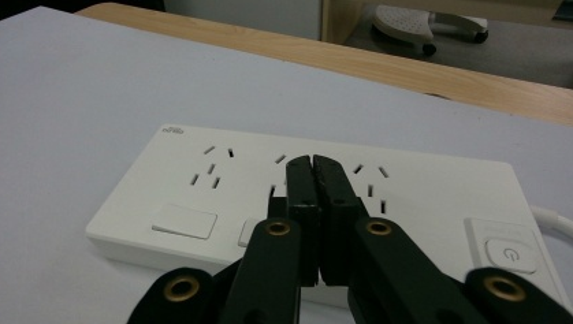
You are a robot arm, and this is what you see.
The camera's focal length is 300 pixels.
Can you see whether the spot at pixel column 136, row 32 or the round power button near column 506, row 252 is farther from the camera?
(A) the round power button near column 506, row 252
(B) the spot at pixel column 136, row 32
B
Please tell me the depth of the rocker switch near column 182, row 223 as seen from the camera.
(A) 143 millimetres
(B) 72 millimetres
A
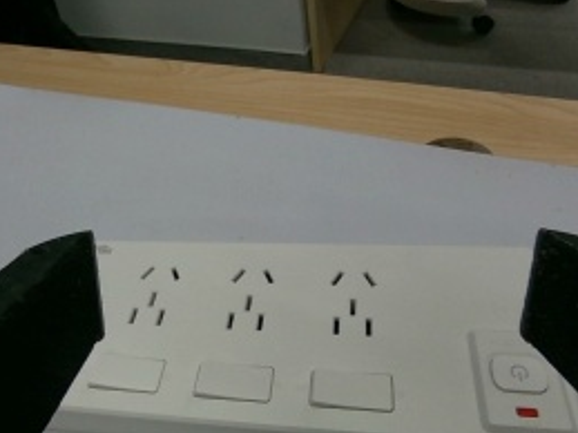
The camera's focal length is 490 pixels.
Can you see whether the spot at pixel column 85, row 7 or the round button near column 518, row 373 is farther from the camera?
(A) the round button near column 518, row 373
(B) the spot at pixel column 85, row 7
B
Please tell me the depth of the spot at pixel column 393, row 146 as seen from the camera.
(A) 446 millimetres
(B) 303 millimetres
B
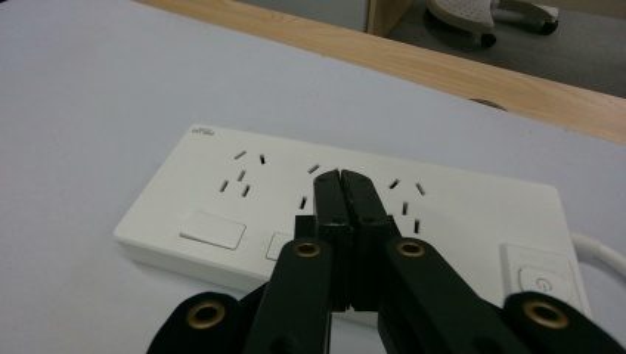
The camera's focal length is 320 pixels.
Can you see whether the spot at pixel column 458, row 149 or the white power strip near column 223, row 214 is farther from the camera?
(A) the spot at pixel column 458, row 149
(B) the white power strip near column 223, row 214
A
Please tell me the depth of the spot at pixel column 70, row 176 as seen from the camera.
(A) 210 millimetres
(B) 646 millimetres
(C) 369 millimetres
A
